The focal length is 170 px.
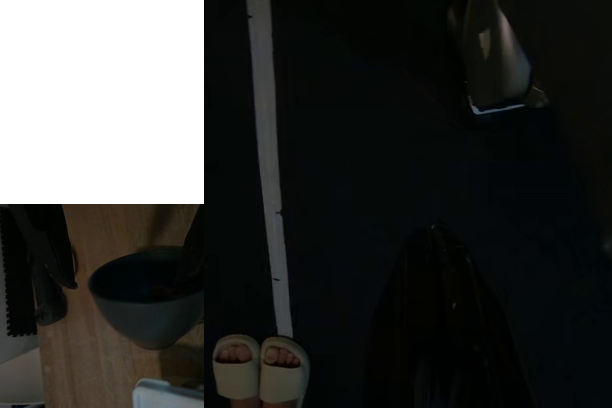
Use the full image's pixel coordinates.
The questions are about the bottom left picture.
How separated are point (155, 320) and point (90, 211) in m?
0.23

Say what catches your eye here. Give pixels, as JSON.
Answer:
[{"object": "dark cup", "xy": [156, 302]}]

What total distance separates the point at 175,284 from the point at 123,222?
132mm

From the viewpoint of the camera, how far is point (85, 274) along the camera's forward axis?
0.895ft

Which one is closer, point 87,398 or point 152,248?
point 152,248

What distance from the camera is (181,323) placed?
96 mm

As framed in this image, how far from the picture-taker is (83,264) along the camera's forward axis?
277 millimetres

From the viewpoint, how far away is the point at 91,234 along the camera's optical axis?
0.856ft

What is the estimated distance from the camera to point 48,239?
0.07 metres

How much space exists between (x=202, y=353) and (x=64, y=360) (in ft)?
0.84

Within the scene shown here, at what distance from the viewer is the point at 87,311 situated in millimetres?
270

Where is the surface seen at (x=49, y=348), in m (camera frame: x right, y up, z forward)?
(-0.115, -0.093, 0.378)

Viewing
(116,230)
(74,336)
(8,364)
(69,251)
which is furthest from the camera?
(8,364)

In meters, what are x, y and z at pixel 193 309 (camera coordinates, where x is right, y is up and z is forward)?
(0.051, -0.002, 0.092)

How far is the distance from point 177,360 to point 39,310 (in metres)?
0.26

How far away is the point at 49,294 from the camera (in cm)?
31.3

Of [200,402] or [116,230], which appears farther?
[116,230]

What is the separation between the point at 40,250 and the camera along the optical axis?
7.6 centimetres
